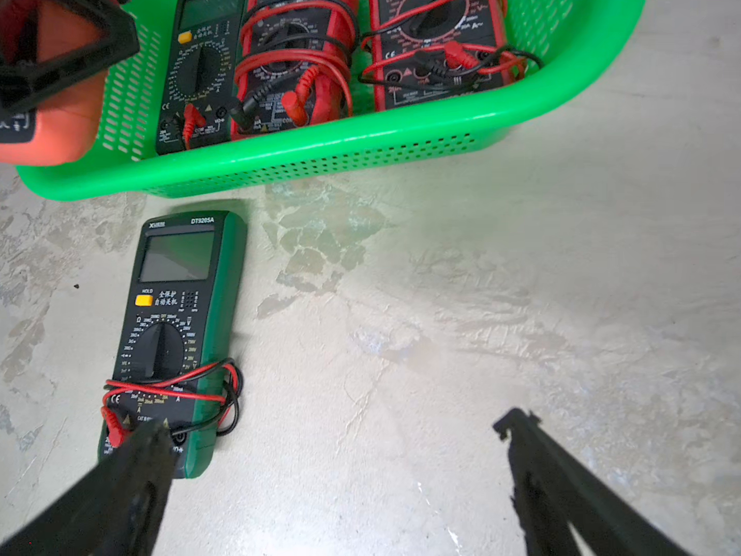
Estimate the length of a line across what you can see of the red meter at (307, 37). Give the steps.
Physical span ≈ 8.8 cm
Endpoints: (240, 32), (355, 41)
Apparent span = √((355 - 240)² + (41 - 32)²) = 115 px
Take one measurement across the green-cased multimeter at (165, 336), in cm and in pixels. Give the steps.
Physical span ≈ 8.3 cm
Endpoints: (122, 327), (227, 350)
Apparent span = √((227 - 122)² + (350 - 327)²) = 107 px
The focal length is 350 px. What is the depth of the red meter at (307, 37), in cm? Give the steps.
Depth = focal length × physical span / apparent span = 350 × 8.8 / 115 = 26.8 cm
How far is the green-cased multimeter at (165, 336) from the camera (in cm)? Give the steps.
Depth = focal length × physical span / apparent span = 350 × 8.3 / 107 = 27.1 cm
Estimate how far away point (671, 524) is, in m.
0.17
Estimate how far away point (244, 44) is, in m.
0.26
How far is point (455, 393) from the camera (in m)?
0.21
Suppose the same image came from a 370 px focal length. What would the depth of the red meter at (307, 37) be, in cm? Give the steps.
Depth = focal length × physical span / apparent span = 370 × 8.8 / 115 = 28.3 cm
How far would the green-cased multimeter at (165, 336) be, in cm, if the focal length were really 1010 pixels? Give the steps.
Depth = focal length × physical span / apparent span = 1010 × 8.3 / 107 = 78.3 cm
